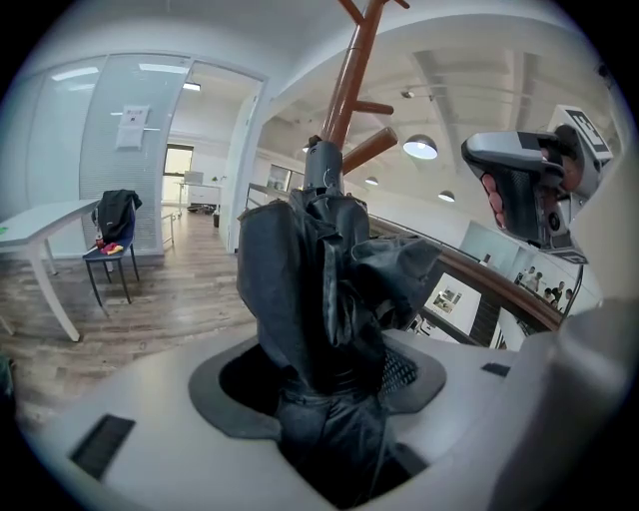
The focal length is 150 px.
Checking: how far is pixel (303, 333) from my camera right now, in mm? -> 67
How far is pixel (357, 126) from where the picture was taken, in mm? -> 3616
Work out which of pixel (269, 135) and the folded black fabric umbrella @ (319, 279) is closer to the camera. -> folded black fabric umbrella @ (319, 279)
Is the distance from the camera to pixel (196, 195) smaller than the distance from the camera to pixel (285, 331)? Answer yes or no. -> no
